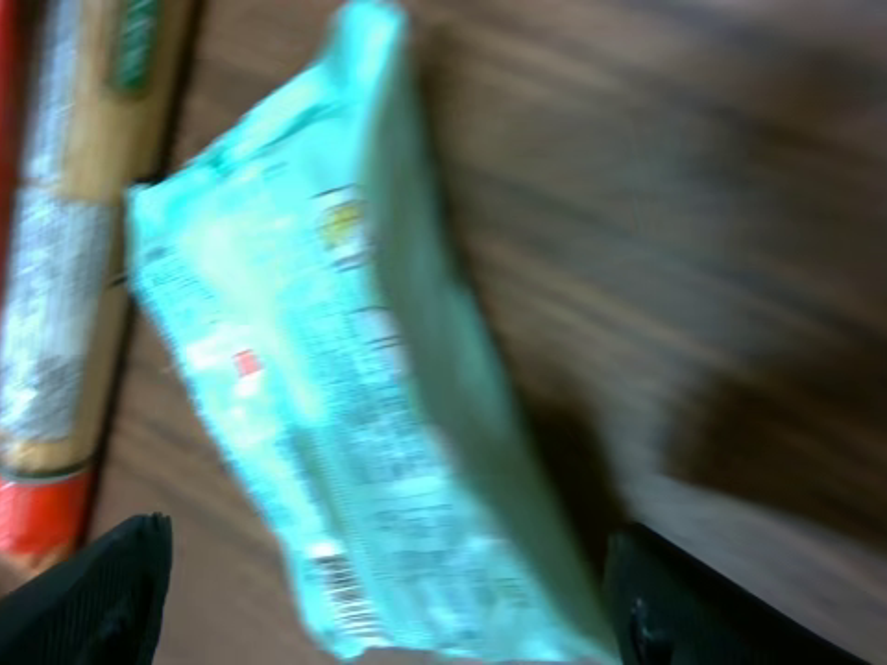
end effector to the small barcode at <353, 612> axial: 20 millimetres.
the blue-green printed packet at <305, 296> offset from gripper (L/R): Left by 15 millimetres.
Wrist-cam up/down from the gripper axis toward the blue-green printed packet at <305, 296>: Up.
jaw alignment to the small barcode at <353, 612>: Left by 7 millimetres / down by 38 millimetres.
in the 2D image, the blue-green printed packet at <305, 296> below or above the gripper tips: Above.
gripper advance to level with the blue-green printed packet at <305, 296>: 27 millimetres.
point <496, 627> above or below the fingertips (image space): Below.
